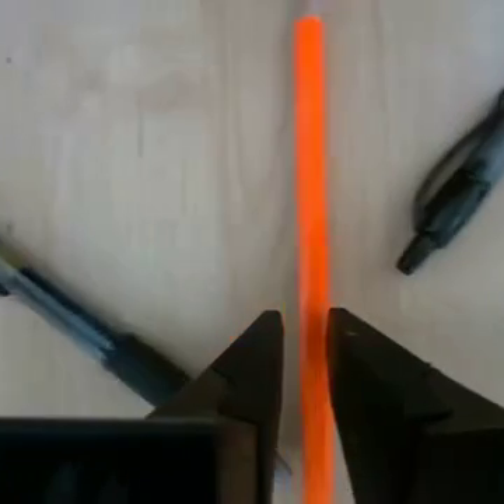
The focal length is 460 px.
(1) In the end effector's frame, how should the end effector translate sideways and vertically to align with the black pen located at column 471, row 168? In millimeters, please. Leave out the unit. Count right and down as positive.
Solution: [44, -38]
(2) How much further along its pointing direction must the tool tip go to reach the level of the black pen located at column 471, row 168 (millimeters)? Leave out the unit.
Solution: 18
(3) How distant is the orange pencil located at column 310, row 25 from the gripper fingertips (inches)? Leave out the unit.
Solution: 3.1
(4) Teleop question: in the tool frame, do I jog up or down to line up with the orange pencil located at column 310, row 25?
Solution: up
